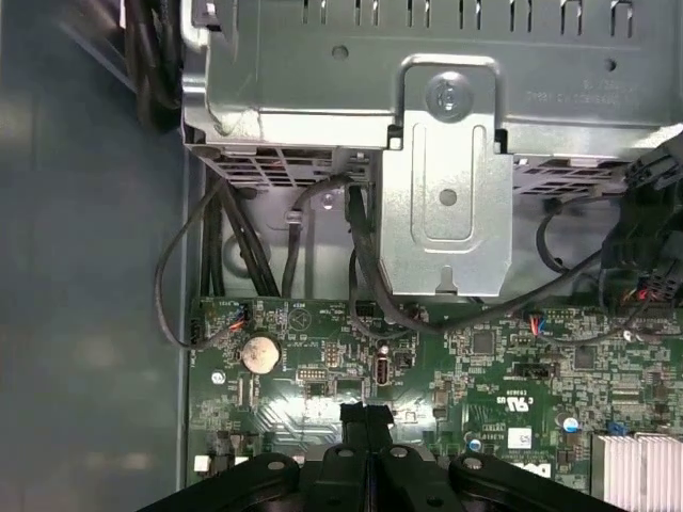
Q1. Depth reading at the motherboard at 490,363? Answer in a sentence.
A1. Along the camera's viewing axis, the motherboard at 490,363 is 23.9 cm out.

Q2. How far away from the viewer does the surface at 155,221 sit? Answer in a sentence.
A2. From the viewpoint of this photo, the surface at 155,221 is 19.1 cm away.

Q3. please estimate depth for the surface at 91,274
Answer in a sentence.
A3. The distance between the lens and the surface at 91,274 is 13.9 cm.

